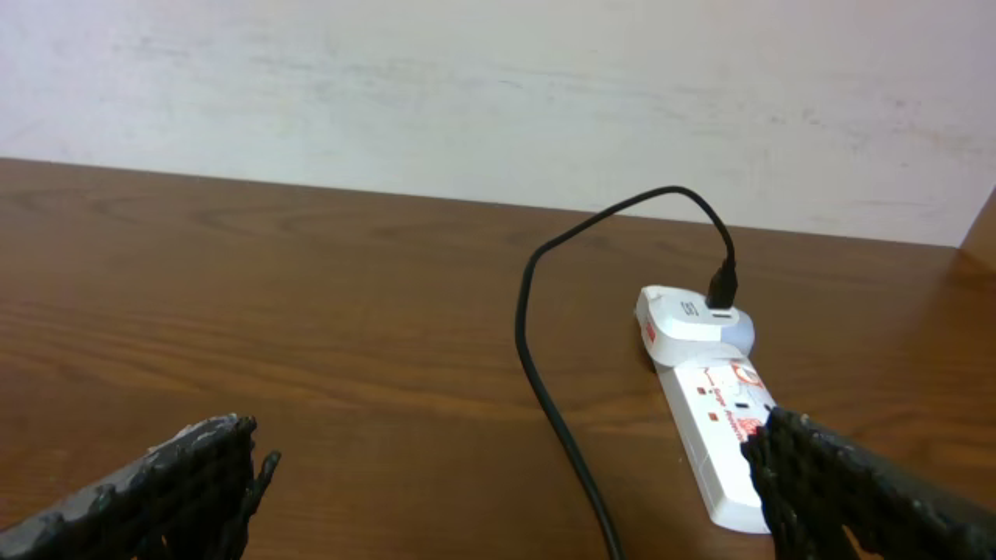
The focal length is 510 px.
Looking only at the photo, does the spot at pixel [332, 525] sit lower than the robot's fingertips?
Yes.
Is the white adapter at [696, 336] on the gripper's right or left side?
Right.
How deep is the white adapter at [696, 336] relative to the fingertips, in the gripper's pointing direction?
About 0.213 meters.
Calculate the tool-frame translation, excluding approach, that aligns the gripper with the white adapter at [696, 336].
Right by 0.131 meters, then down by 0.101 meters.
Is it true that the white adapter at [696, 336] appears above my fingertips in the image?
Yes.
